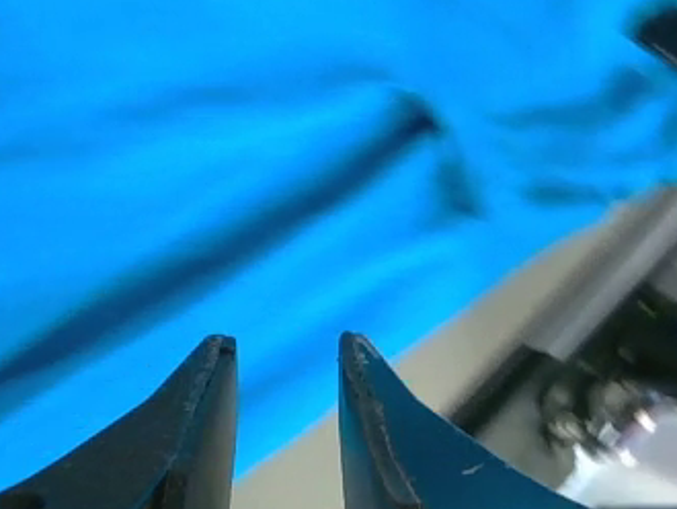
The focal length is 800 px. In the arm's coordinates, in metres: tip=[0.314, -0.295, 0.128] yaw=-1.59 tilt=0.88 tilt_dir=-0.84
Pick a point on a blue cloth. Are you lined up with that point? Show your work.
Blue cloth: at (275, 89)
Where the gripper would land if lowered vertically: (37, 229)
Gap right in the picture ≈ 0.086 m
Gap up in the picture ≈ 0.033 m
Picture right, in the arm's axes = (cos(yaw), sin(yaw)) = (cos(-1.59), sin(-1.59)) = (-0.019, -1.000)
Picture up, in the arm's axes = (-sin(yaw), cos(yaw)) = (1.000, -0.019)
Move = gap right × picture right + gap up × picture up = 0.086 × (-0.019, -1.000) + 0.033 × (1.000, -0.019) = (0.031, -0.087) m
Target = tip + move = (0.314, -0.295) + (0.031, -0.087) = (0.345, -0.382) m
Length of the move = √(0.031² + (-0.087)²) = 0.092 m
Lined up (within 0.02 m)? 0.092 ≥ 0.02, so no
